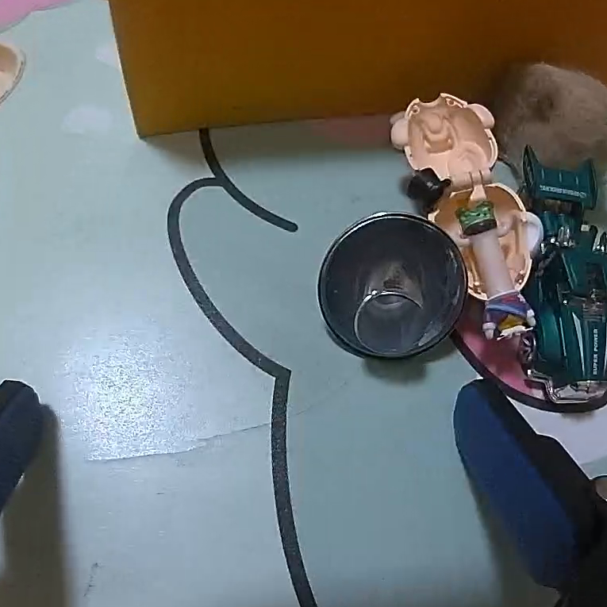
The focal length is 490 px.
**Estimate depth: the pale green table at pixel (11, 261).
[a] 95 mm
[b] 200 mm
[c] 65 mm
[d] 138 mm**
d

**Estimate depth: the green toy car.
[a] 73 mm
[b] 103 mm**
b

**Estimate depth: the dark cup.
[a] 113 mm
[b] 218 mm
[c] 59 mm**
a

**Estimate depth: the peach clamshell toy.
[a] 47 mm
[b] 67 mm
[c] 130 mm
[d] 93 mm**
c

**Estimate depth: the orange box.
[a] 1227 mm
[b] 603 mm
[c] 146 mm
[d] 297 mm**
c

**Estimate depth: the tan fur ball.
[a] 256 mm
[b] 366 mm
[c] 125 mm
[d] 179 mm**
c

**How long would a straight line from the dark cup at pixel (392, 285) to the green toy car at pixel (578, 301) be?
[a] 50 mm
[b] 85 mm
[c] 142 mm
[d] 238 mm**
a

